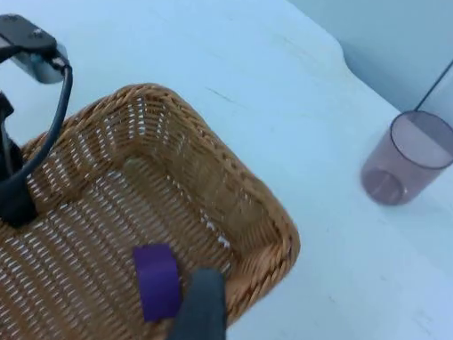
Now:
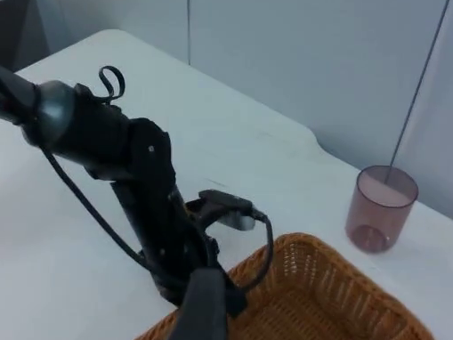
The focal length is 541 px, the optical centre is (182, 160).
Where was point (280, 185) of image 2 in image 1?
[295, 108]
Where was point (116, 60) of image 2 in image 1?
out of view
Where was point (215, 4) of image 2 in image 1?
out of view
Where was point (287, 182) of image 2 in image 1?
[303, 106]
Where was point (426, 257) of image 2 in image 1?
[443, 218]
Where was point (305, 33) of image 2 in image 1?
out of view
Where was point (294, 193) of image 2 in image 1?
[308, 120]
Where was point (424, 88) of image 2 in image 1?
out of view
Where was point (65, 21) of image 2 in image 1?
out of view
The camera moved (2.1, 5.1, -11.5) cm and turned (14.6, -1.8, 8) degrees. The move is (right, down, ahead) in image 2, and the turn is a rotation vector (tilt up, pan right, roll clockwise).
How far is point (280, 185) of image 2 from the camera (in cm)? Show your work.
Same point in image 1: (295, 108)
Lens distortion: small
With the camera's turn undone = (295, 108) rotated by (-14.6, 1.8, -8) degrees = (315, 230)
Disparity in y = 230 - 185 = 45 px
Pixels from centre = 230 - 160 = 70 px
Depth = (focal length * move down - pixels from centre * move ahead) / disparity = (541 * 5.1 - 70 * (-11.5)) / 45 = (2759.1 - (-805)) / 45 = 3564.1 / 45 = 79.2 cm
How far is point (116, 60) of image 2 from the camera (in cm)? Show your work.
Same point in image 1: out of view, so can't triangulate
Estimated depth ≈ 104.4 cm
